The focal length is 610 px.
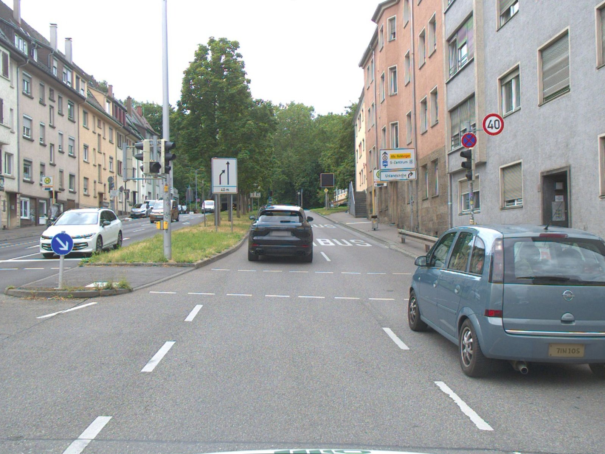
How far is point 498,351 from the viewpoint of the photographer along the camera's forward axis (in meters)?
6.00

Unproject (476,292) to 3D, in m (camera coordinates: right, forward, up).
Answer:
(1.86, 6.59, -0.67)

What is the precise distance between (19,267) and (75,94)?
40.0 m

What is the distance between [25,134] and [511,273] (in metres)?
44.1

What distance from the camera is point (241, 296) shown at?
466 inches

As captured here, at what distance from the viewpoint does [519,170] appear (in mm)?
18311

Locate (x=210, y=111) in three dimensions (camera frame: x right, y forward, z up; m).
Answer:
(-4.94, 32.58, 5.87)

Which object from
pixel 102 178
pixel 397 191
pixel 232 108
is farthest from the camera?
pixel 102 178

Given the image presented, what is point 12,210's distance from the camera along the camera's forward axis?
4113 centimetres

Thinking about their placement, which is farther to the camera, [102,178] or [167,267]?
[102,178]

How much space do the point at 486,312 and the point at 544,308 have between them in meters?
0.70

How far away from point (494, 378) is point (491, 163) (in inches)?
603

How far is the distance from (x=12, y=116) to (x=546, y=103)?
36.5 m

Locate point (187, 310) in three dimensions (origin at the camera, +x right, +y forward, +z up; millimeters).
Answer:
(-1908, 10094, -1325)

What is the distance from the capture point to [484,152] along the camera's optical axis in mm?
20648

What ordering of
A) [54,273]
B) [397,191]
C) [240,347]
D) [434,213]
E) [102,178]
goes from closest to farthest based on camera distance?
[240,347], [54,273], [434,213], [397,191], [102,178]

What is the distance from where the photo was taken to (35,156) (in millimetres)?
44766

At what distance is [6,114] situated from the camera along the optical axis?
127 ft

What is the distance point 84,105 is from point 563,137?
49.8 m

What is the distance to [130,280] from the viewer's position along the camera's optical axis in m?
12.1

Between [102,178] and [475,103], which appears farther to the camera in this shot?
[102,178]

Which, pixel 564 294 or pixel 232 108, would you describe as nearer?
pixel 564 294

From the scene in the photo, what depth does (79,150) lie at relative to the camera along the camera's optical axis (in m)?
54.7
